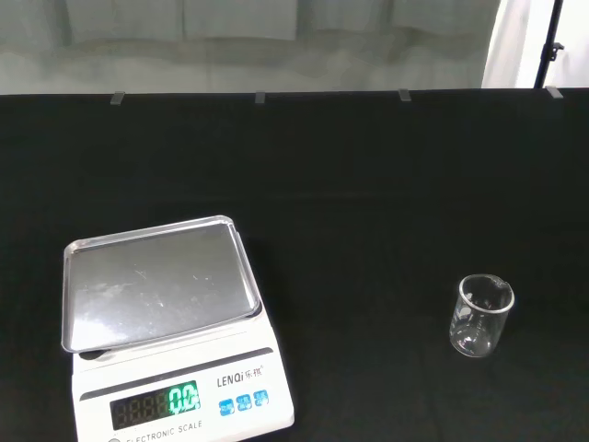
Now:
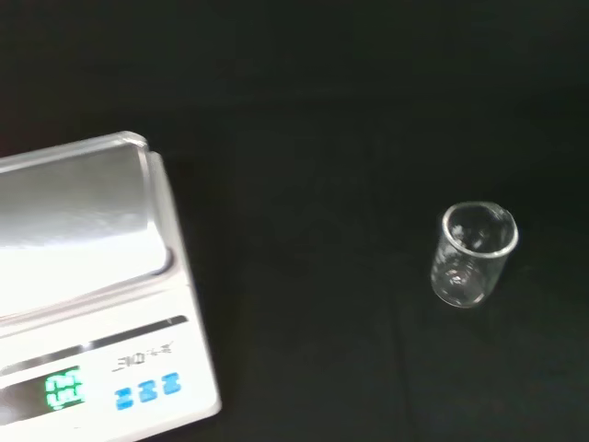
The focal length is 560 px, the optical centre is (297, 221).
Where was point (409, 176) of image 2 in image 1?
[428, 258]
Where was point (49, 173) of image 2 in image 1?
[164, 243]
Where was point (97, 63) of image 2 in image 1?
[178, 165]
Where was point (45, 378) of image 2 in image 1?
[169, 389]
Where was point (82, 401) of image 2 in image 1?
[195, 408]
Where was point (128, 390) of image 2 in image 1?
[230, 401]
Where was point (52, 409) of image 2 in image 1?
[172, 413]
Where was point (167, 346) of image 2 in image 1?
[259, 370]
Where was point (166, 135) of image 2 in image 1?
[236, 221]
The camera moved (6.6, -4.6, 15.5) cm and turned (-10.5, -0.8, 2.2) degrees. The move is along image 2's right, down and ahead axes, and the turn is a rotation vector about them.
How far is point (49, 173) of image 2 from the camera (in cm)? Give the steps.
In image 1: (164, 243)
Lens distortion: small
Corrected for the turn = (164, 243) rotated by (10.5, 0.8, -2.2) degrees = (170, 145)
Disparity in x = 170 - 49 = 121 px
Pixels from centre = 170 - 297 = -127 px
Depth = (focal length * move right - pixels from centre * move ahead) / disparity = (560 * 6.6 - (-127) * 15.5) / 121 = (3696 - (-1968.5)) / 121 = 5664.5 / 121 = 46.8 cm
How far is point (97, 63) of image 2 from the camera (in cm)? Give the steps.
In image 1: (178, 165)
Lens distortion: small
Corrected for the turn = (178, 165) rotated by (10.5, 0.8, -2.2) degrees = (178, 63)
Disparity in x = 178 - 97 = 81 px
Pixels from centre = 178 - 297 = -119 px
Depth = (focal length * move right - pixels from centre * move ahead) / disparity = (560 * 6.6 - (-119) * 15.5) / 81 = (3696 - (-1844.5)) / 81 = 5540.5 / 81 = 68.4 cm
